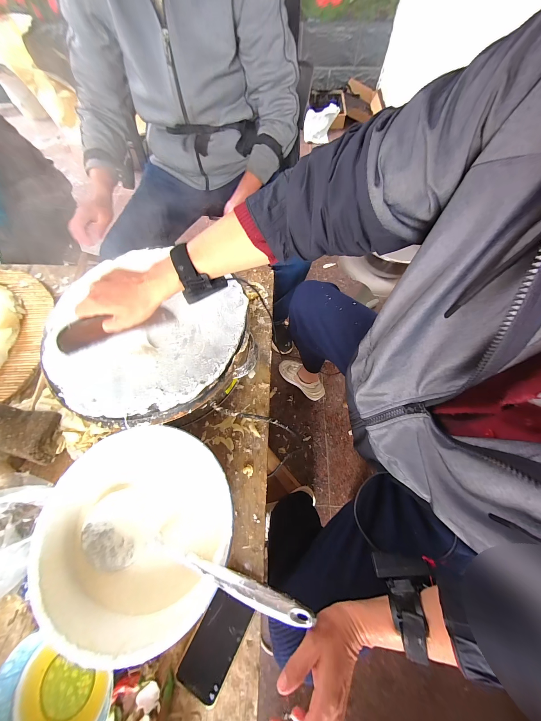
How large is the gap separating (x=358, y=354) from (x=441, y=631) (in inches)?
12.57

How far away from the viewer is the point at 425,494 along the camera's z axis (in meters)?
0.276

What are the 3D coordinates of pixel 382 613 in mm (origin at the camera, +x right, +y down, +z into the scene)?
(135, 306, 289)

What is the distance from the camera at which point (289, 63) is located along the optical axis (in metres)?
0.544

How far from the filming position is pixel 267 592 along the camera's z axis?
299 mm

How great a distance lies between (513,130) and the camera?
0.134m

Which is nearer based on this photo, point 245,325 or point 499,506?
point 499,506

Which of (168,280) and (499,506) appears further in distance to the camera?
(168,280)

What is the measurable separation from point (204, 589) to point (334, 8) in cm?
302.8

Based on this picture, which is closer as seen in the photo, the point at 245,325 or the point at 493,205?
the point at 493,205

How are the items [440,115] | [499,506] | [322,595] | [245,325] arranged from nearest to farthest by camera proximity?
[440,115] → [499,506] → [322,595] → [245,325]

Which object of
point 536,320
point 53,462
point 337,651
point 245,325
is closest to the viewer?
point 536,320

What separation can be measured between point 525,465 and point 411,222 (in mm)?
210

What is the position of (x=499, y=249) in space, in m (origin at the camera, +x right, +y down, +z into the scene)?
(0.162, -0.078, 0.171)

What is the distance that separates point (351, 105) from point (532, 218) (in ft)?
8.697

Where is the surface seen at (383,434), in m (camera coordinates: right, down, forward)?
(0.149, 0.098, 0.317)

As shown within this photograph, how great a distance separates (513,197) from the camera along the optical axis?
14.6 centimetres

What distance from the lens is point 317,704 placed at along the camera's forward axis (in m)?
0.241

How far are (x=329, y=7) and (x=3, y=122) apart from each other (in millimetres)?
2185

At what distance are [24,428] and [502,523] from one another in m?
0.735

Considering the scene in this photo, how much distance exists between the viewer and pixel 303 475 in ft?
2.941

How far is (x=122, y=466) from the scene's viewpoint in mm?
442

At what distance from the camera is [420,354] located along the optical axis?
25.8 cm
